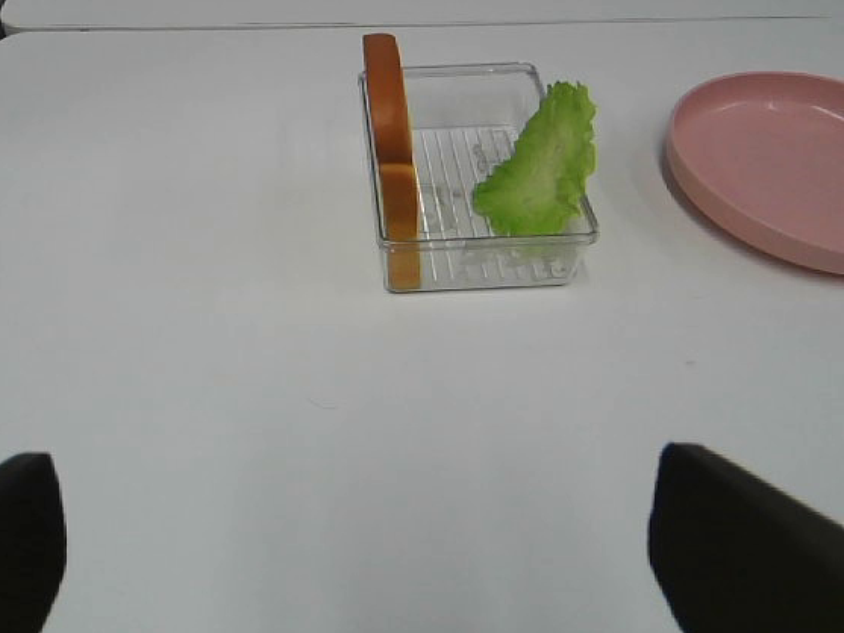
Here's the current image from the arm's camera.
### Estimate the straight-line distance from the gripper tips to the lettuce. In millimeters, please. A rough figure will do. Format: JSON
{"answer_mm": 431}

